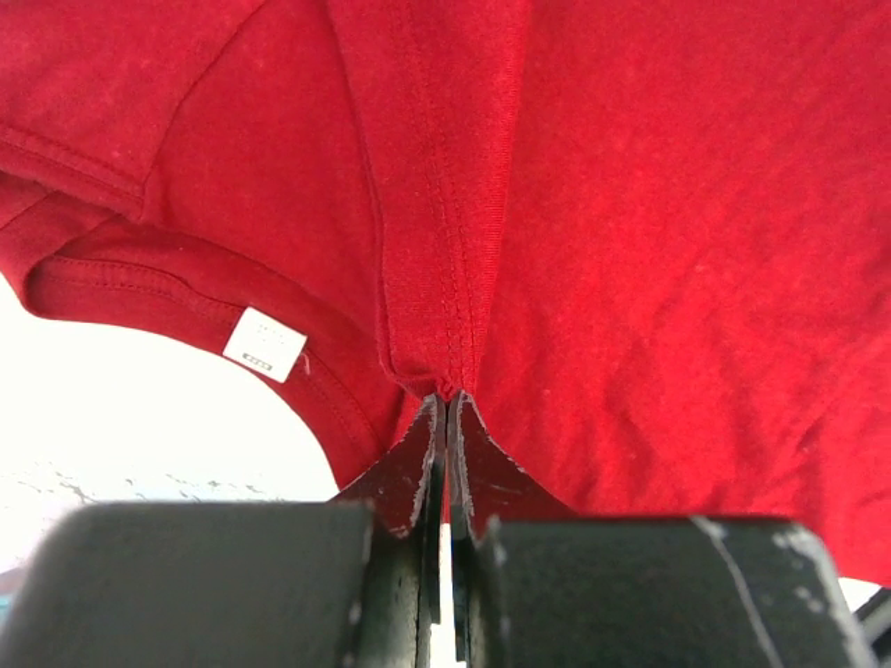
(1) Any idea how far the white label at (265, 344) is from the red cloth at (599, 216)? Use mm. A rough figure will do.
Solution: Going straight from the white label at (265, 344) to the red cloth at (599, 216) covers 141 mm.
(2) the white label, width
Use mm. A rough figure will do.
Solution: The estimated width of the white label is 27 mm.
